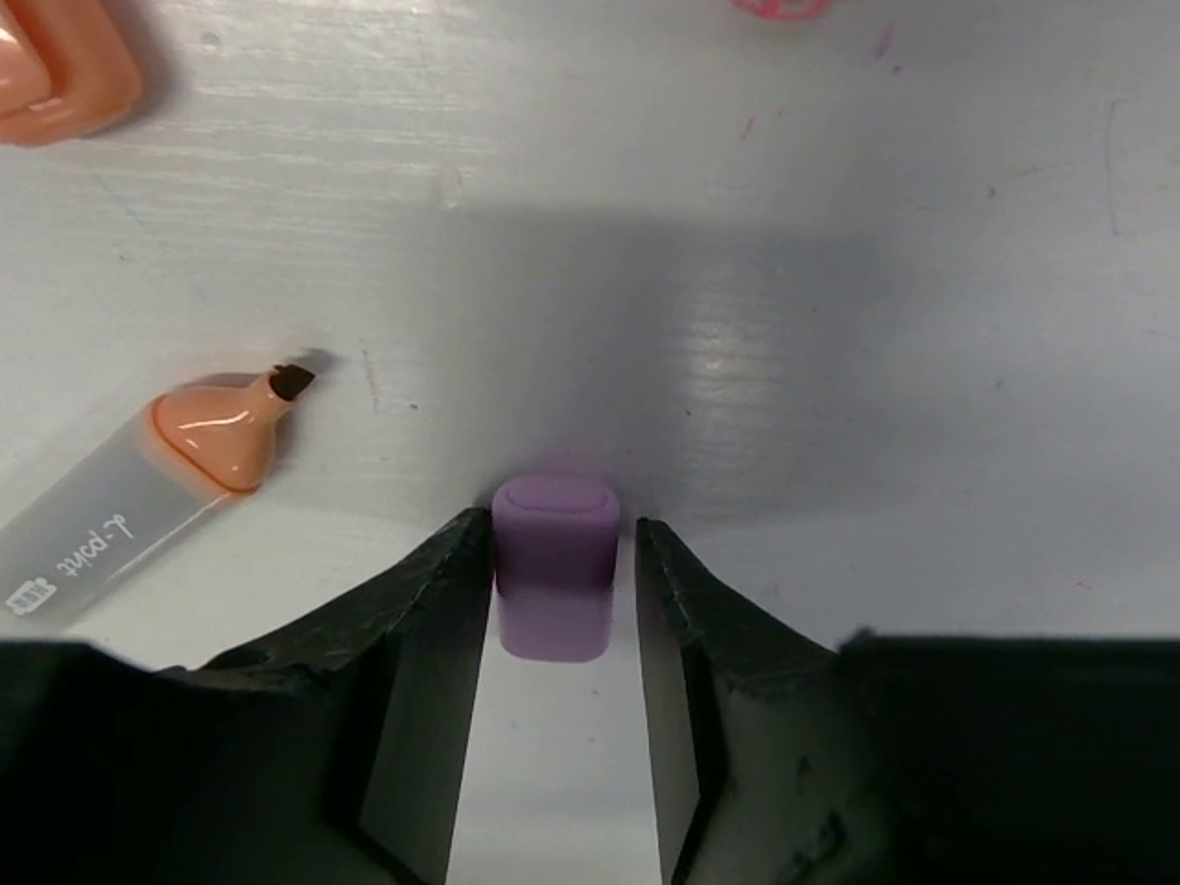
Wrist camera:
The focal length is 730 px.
Q: which one closer to camera, the orange marker seen at x=67, y=45 or the purple cap seen at x=555, y=524?
A: The orange marker.
Q: How wide should I open the fingers to get around the purple cap seen at x=555, y=524, in cm?
A: 2 centimeters.
Q: depth of the orange-tipped grey marker seen at x=198, y=450
Measure in cm.
A: 13 centimeters.
